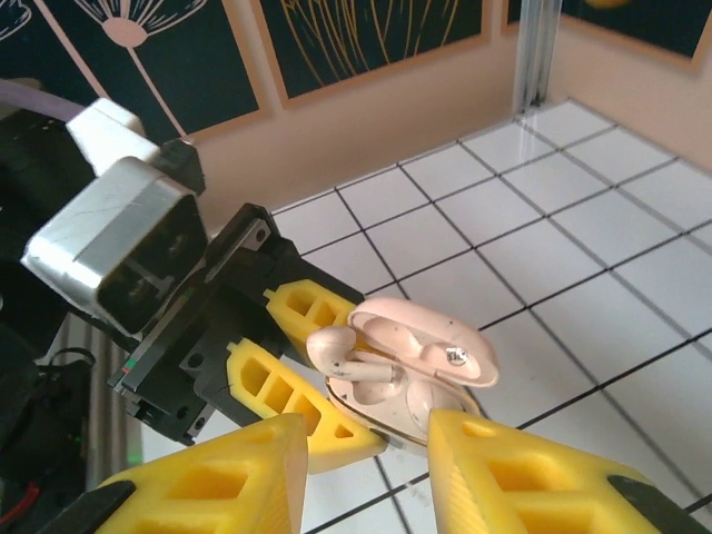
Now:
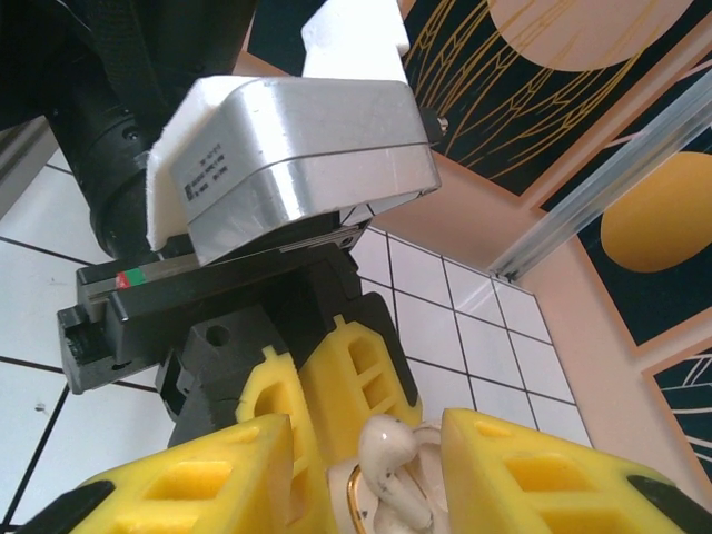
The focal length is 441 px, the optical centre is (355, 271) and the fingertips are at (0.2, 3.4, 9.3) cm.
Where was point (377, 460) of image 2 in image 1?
[321, 360]
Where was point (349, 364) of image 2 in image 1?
[293, 314]
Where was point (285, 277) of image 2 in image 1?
[219, 294]
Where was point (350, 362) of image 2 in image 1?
[294, 312]
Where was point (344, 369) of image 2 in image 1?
[291, 320]
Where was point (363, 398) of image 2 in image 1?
[315, 325]
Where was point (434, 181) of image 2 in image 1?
[180, 193]
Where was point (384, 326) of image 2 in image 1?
[308, 271]
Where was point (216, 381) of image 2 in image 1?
[206, 385]
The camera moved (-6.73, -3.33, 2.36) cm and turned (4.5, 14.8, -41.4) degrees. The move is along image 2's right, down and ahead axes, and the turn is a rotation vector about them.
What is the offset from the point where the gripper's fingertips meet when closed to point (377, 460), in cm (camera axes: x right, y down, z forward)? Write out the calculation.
Match in image 1: (321, 360)
Lens distortion: small
Corrected for the turn = (321, 360) rotated by (-4.5, -14.8, 41.4) degrees = (141, 311)
Parallax in x = 141 - 377 = -236 px
Pixels from centre = 141 - 355 = -214 px
Depth = (focal length × move right - pixels from centre × move ahead) / parallax = (441 × (-6.73) - (-214) × 2.36) / (-236) = (-2967.93 - (-505.04)) / (-236) = -2462.89 / (-236) = 10.4 cm
Right of the camera = (x - centre x) × depth / focal length = (377 - 355) × 10.4 / 441 = 0.5 cm
Down from the camera = (y - centre y) × depth / focal length = (460 - 271) × 10.4 / 441 = 4.5 cm
From the fingertips = (right, down, depth) - fingertips = (0.5, 4.5, 10.4) - (0.2, 3.4, 9.3) = (0.3, 1.1, 1.1) cm
Would the fingertips close on that exact spot? maybe
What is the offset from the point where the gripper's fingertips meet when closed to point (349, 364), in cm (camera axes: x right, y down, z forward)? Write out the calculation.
Match in image 1: (293, 314)
Lens distortion: small
Corrected for the turn = (293, 314) rotated by (-4.5, -14.8, 41.4) degrees = (152, 253)
Parallax in x = 152 - 349 = -197 px
Pixels from centre = 152 - 355 = -203 px
Depth = (focal length × move right - pixels from centre × move ahead) / parallax = (441 × (-6.73) - (-203) × 2.36) / (-197) = (-2967.93 - (-479.08)) / (-197) = -2488.85 / (-197) = 12.6 cm
Right of the camera = (x - centre x) × depth / focal length = (349 - 355) × 12.6 / 441 = -0.2 cm
Down from the camera = (y - centre y) × depth / focal length = (364 - 271) × 12.6 / 441 = 2.7 cm
From the fingertips = (right, down, depth) - fingertips = (-0.2, 2.7, 12.6) - (0.2, 3.4, 9.3) = (-0.4, -0.7, 3.3) cm
Would the fingertips close on that exact spot? no
